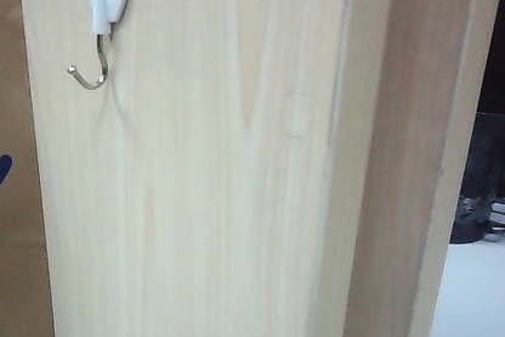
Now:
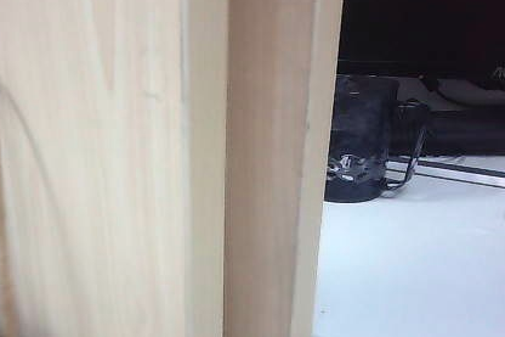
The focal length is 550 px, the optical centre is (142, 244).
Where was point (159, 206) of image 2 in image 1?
[287, 244]
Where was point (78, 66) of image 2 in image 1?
[214, 101]
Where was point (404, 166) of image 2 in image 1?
out of view
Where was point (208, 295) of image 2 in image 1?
out of view
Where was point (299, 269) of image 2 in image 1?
[415, 316]
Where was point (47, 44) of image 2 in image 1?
[184, 78]
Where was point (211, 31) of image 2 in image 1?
[365, 77]
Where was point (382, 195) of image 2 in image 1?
[486, 238]
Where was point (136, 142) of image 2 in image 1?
[269, 180]
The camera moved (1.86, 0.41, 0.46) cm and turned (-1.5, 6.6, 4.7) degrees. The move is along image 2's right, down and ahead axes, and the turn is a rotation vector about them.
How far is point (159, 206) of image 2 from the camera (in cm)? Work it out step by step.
Same point in image 1: (287, 244)
Lens distortion: small
Without the rotation = (287, 244) rotated by (1.5, -6.6, -4.7) degrees = (220, 221)
Shift in x = 220 - 159 = 61 px
Pixels from centre = 220 - 142 = 78 px
Depth = (focal length × move right - pixels from centre × move ahead) / shift = (550 × 1.86 - 78 × 0.46) / 61 = (1023 - 35.88) / 61 = 987.12 / 61 = 16.2 cm
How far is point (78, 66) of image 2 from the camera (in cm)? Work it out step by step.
Same point in image 1: (214, 101)
Lens distortion: small
Without the rotation = (214, 101) rotated by (1.5, -6.6, -4.7) degrees = (138, 84)
Shift in x = 138 - 78 = 60 px
Pixels from centre = 138 - 142 = -4 px
Depth = (focal length × move right - pixels from centre × move ahead) / shift = (550 × 1.86 - (-4) × 0.46) / 60 = (1023 - (-1.84)) / 60 = 1024.84 / 60 = 17.1 cm
